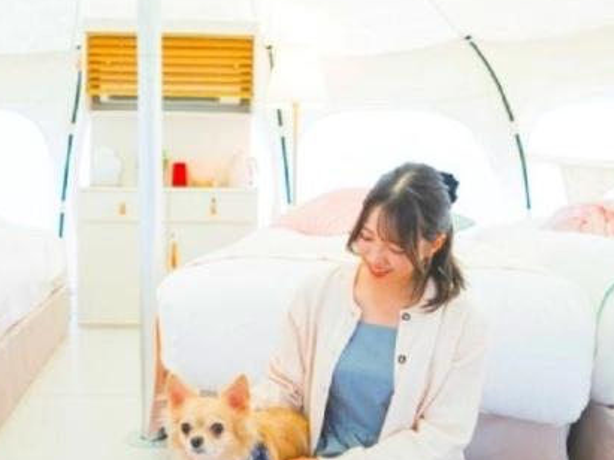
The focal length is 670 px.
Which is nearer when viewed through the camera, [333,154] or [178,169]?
[178,169]

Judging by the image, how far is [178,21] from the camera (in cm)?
478

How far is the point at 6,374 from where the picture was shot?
2459mm

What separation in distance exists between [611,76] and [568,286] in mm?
4113

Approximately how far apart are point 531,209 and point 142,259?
425 cm

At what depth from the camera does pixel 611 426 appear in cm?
189

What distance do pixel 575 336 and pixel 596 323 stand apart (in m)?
0.14

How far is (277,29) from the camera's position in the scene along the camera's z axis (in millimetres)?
5710

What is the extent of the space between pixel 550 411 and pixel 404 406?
0.59 metres

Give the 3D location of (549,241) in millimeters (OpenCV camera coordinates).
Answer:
(1032, 39, 3107)

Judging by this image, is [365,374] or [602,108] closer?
[365,374]

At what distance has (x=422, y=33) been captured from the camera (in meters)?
5.72

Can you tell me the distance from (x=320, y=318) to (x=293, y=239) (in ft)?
4.15

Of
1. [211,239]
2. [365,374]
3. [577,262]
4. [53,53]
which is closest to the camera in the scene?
[365,374]

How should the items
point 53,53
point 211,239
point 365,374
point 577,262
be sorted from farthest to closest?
point 53,53 > point 211,239 > point 577,262 > point 365,374

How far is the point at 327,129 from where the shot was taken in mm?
6125

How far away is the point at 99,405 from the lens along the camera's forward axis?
8.95 ft

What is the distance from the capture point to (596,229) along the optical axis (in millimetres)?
3507

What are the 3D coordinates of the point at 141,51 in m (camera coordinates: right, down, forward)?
(-0.63, -0.67, 2.44)

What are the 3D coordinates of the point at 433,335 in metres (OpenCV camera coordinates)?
(0.25, 0.22, 1.46)

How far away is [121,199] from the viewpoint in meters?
4.52

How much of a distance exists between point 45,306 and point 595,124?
453cm

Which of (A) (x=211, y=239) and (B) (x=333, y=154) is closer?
(A) (x=211, y=239)
